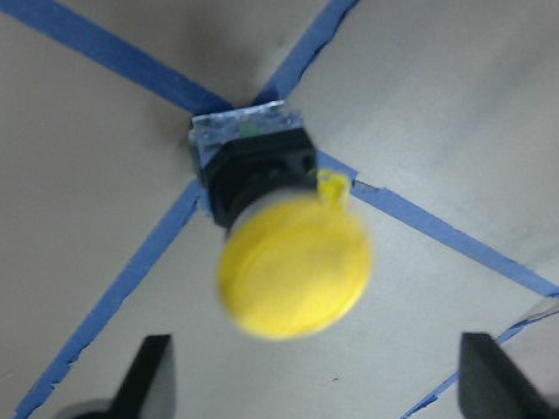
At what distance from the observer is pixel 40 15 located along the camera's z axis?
0.513ft

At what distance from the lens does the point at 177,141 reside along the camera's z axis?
0.642 ft

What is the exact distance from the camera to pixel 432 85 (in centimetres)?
21.4

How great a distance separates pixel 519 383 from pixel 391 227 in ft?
0.472

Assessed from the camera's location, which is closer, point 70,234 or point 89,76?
point 89,76

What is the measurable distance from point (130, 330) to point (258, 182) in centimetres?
11.9

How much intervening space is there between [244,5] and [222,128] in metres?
0.039

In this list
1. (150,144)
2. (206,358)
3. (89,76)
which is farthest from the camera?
(206,358)

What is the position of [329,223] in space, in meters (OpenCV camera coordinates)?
(0.013, 0.004, 0.145)

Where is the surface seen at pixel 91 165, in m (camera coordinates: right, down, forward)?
(-0.063, -0.015, 0.191)

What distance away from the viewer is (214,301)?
0.255 meters

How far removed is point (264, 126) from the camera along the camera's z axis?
0.187 m

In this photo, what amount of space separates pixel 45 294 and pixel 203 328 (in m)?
0.074

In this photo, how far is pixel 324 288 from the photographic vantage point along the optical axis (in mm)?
149

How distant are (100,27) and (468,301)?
246mm

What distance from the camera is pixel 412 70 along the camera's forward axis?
0.677 ft

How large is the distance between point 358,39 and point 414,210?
0.303 ft

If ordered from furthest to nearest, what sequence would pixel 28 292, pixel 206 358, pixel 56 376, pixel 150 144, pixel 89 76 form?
pixel 206 358
pixel 56 376
pixel 28 292
pixel 150 144
pixel 89 76

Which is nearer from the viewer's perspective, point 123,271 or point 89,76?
point 89,76

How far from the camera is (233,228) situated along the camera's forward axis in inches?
6.24

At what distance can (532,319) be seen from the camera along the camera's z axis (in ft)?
1.178

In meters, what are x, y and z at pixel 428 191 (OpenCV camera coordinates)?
(0.065, -0.008, 0.251)
